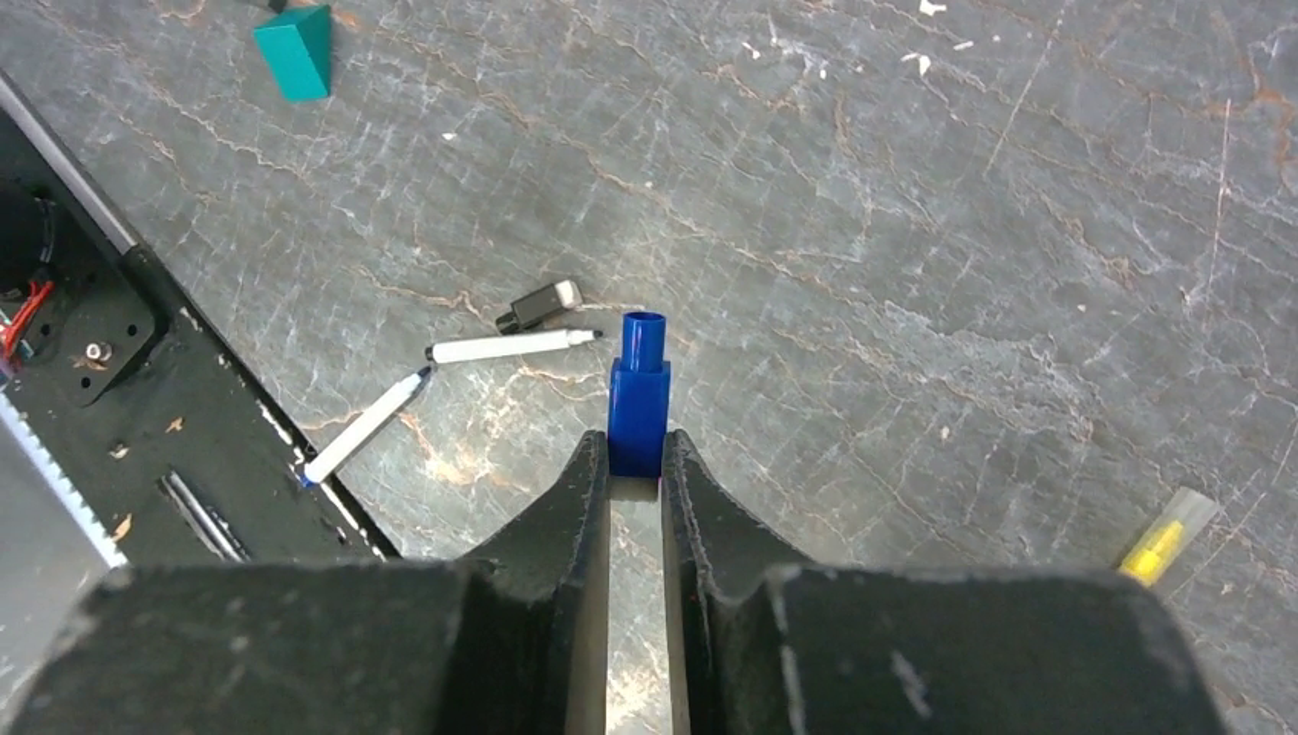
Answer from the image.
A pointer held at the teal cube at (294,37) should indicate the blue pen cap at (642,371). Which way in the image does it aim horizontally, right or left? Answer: right
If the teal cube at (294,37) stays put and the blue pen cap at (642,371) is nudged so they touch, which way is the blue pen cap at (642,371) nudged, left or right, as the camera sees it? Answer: left
